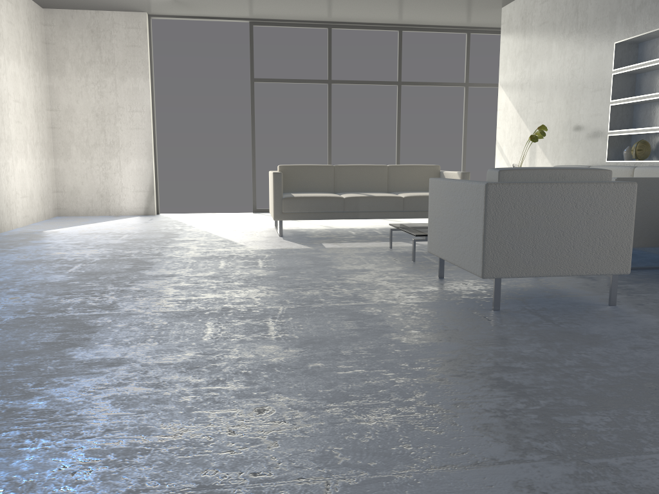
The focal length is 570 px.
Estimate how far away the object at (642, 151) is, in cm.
463.4
